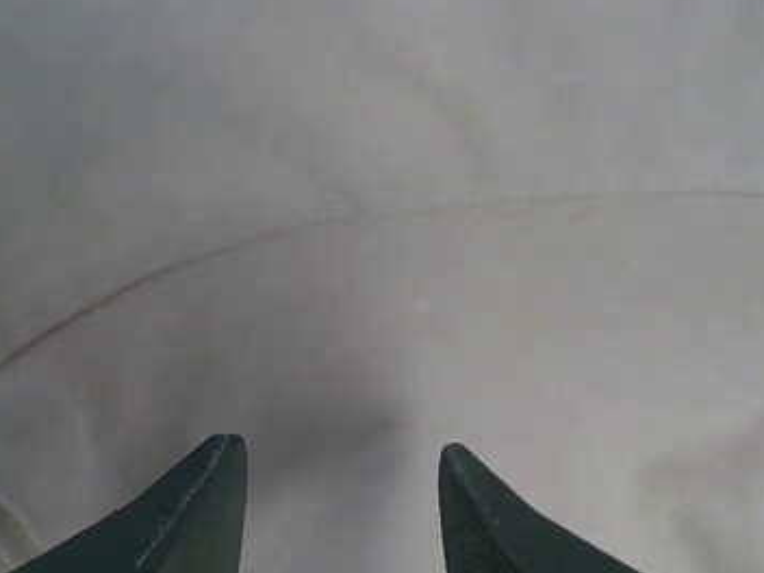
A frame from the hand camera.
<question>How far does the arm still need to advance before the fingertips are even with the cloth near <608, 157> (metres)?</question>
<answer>0.05 metres in the pointing direction.</answer>
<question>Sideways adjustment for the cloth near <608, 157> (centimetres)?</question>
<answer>That's 5 centimetres to the right.</answer>
